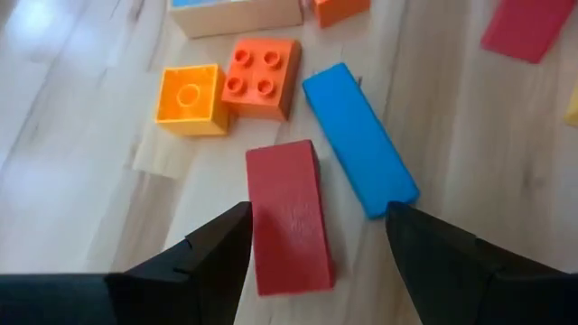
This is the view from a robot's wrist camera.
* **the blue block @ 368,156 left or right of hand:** right
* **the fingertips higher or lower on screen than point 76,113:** lower
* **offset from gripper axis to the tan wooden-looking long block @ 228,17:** left: 4.8 centimeters, up: 7.9 centimeters
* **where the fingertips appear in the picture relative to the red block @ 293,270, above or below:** above
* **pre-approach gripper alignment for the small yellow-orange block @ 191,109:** left: 6.1 centimeters, up: 3.1 centimeters
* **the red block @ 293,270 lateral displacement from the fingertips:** left: 0.9 centimeters
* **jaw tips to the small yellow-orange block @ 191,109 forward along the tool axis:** 5.4 centimeters
